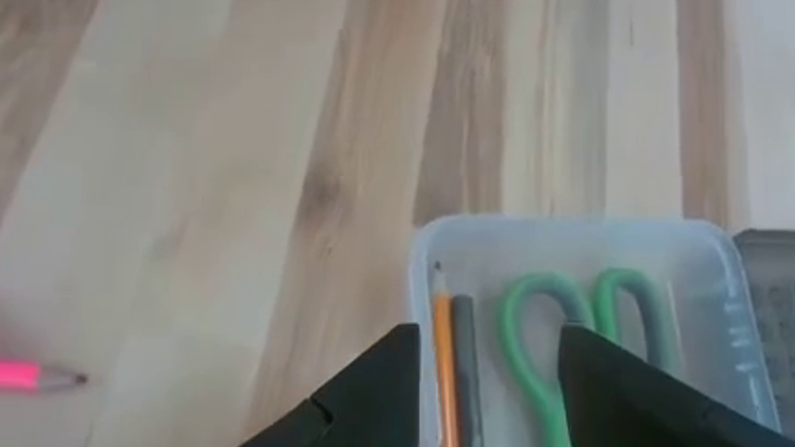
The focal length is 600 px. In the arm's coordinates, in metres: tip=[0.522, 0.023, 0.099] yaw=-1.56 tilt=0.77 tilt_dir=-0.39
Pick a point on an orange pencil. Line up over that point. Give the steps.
Orange pencil: at (444, 407)
Spot straight below the gripper: (357, 400)
Error right in the picture ≈ 0.029 m
Error up in the picture ≈ -0.001 m
Picture right, in the arm's axes = (cos(yaw), sin(yaw)) = (cos(-1.56), sin(-1.56)) = (0.011, -1.000)
Picture up, in the arm's axes = (-sin(yaw), cos(yaw)) = (1.000, 0.011)
Move = error right * picture right + error up * picture up = 0.029 * (0.011, -1.000) + (-0.001) * (1.000, 0.011) = (-0.001, -0.029) m
Goal = tip + move = (0.522, 0.023) + (-0.001, -0.029) = (0.521, -0.006) m
Length of the move = sqrt((-0.001)^2 + (-0.029)^2) = 0.029 m
Lined up before the move (within 0.02 m)? 0.029 >= 0.02, so no
